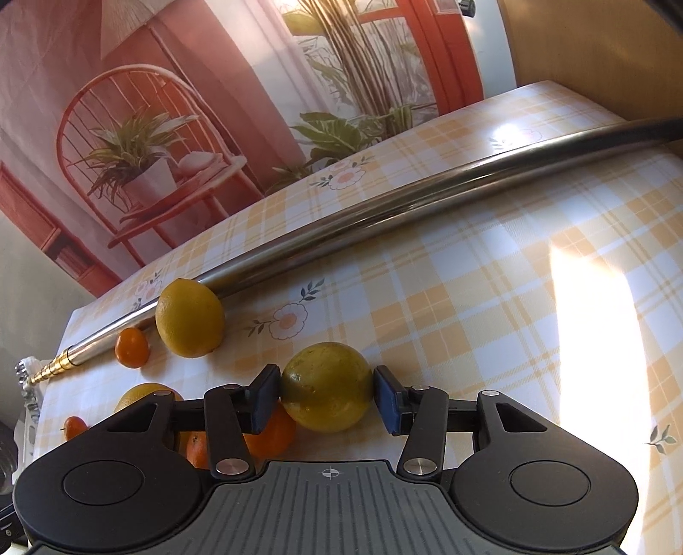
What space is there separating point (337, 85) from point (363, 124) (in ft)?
0.305

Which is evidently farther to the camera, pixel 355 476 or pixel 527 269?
pixel 527 269

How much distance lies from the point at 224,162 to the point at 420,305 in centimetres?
56.5

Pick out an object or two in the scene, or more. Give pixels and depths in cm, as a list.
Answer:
- yellow-green citrus (327, 387): 12.4 cm

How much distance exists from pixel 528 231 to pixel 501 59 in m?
0.500

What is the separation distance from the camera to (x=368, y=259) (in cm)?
22.5

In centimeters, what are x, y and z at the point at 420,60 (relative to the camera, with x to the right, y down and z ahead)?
(16.2, -41.3, 42.5)

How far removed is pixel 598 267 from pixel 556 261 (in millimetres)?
30

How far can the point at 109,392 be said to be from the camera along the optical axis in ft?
0.917

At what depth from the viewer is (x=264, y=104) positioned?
1.660 ft

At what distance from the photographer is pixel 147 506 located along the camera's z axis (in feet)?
0.134

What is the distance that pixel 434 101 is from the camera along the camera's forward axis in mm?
481

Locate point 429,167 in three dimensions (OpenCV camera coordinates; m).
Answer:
(0.091, -0.117, 0.258)

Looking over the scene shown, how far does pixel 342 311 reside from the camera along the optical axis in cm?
20.9

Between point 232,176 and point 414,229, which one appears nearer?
point 414,229

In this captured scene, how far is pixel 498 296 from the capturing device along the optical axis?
0.537 ft

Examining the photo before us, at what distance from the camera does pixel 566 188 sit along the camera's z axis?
17.7 centimetres

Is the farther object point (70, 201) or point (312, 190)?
point (70, 201)
